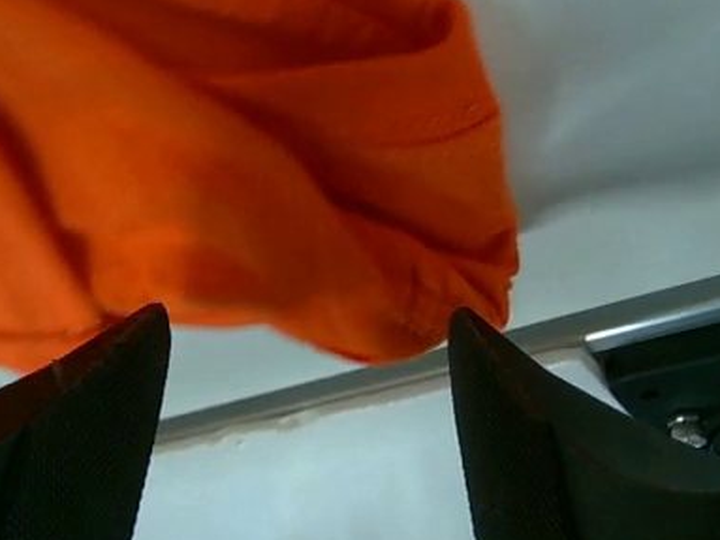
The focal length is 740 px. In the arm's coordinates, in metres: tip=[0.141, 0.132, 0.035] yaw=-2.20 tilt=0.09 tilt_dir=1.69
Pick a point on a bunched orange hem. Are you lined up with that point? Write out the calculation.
Bunched orange hem: pixel (442, 254)
Going straight down, the gripper lands at: (313, 265)
Gap right in the picture ≈ 0.028 m
Gap up in the picture ≈ -0.004 m
Picture right, in the arm's axes = (cos(yaw), sin(yaw)) = (cos(-2.20), sin(-2.20)) = (-0.589, -0.808)
Picture up, in the arm's axes = (-sin(yaw), cos(yaw)) = (0.808, -0.589)
Move = gap right * picture right + gap up * picture up = 0.028 * (-0.589, -0.808) + (-0.004) * (0.808, -0.589) = (-0.020, -0.020) m
New position = tip + move = (0.141, 0.132) + (-0.020, -0.020) = (0.121, 0.112) m
Length of the move = sqrt((-0.020)^2 + (-0.020)^2) = 0.028 m
Lined up (within 0.02 m)? 0.028 >= 0.02, so no
